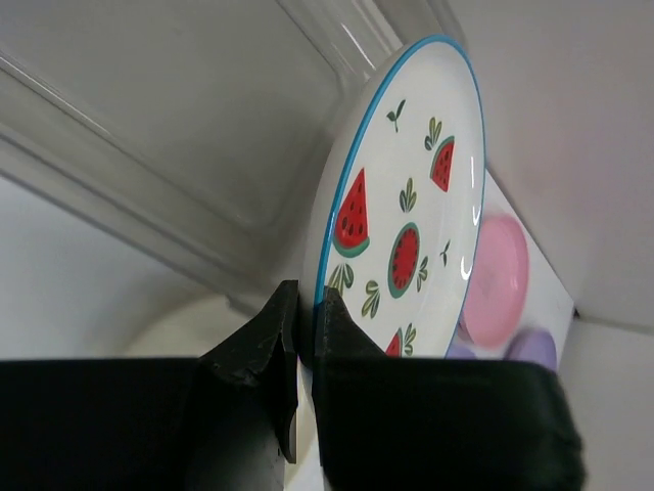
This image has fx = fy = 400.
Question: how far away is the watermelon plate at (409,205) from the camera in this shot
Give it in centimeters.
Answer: 20.7cm.

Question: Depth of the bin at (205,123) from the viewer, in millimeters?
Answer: Maybe 302mm.

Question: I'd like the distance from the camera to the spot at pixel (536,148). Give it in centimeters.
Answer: Looks like 50.9cm.

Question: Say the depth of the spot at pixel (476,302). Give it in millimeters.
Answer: 585mm from the camera.

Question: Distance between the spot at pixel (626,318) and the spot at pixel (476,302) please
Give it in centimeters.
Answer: Estimated: 45.6cm.

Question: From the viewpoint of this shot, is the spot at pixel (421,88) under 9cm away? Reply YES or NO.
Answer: NO

